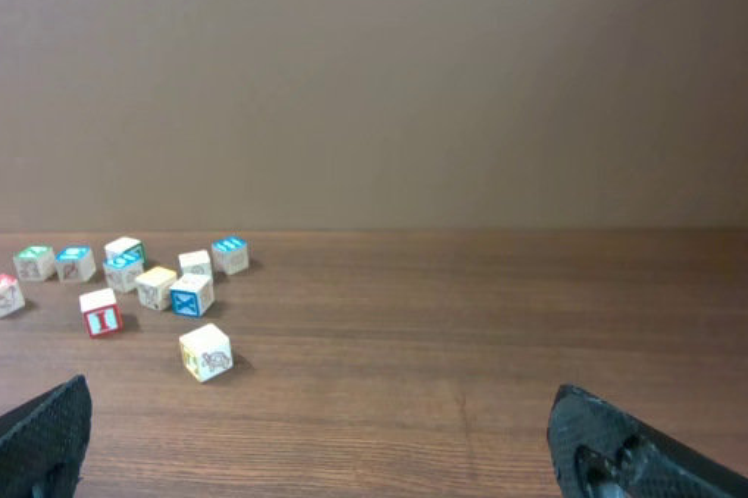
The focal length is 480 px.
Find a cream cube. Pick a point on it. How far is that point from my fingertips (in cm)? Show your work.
Where the fingertips would meet: pixel (319, 407), depth ≈ 9.5 cm
Cream cube: pixel (156, 282), depth ≈ 46.7 cm
Forward = object depth − fingertip depth = 46.7 − 9.5 = 37.2 cm
Right of the fingertips ≈ -16.0 cm
Down from the fingertips ≈ 1.5 cm
Distance = √(forward² + right² + down²) = √(37.2² + (-16.0)² + 1.5²) = 40.5 cm
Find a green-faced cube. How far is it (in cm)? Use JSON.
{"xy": [36, 269], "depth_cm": 53.4}
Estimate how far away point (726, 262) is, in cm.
52.5
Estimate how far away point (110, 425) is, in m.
0.338
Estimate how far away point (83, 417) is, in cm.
9.2
